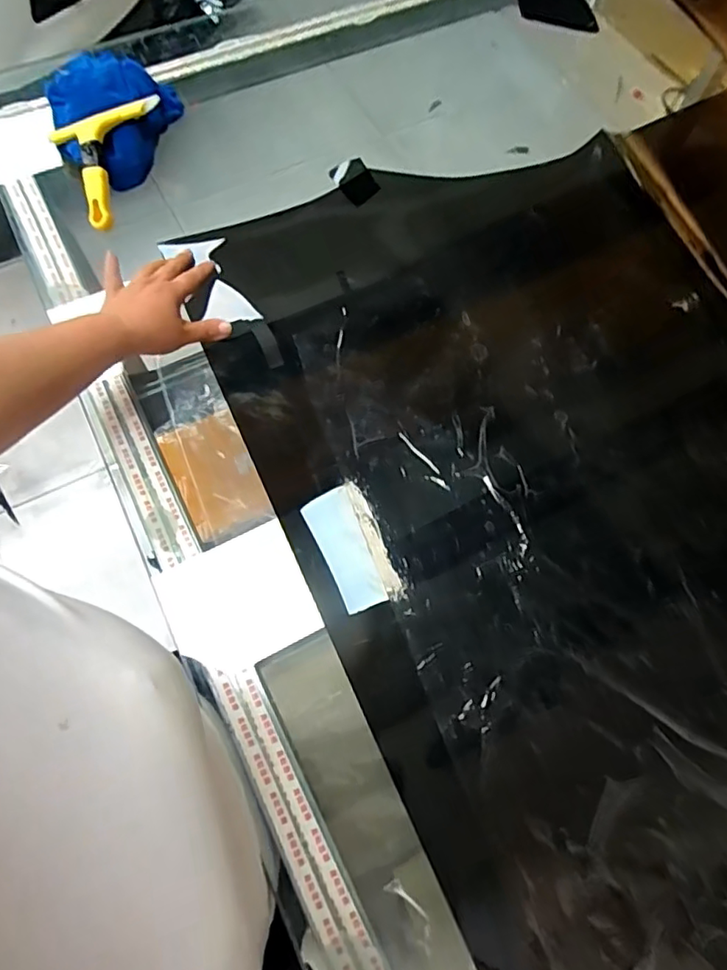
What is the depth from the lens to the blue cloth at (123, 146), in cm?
68.7
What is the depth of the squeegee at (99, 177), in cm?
63.3
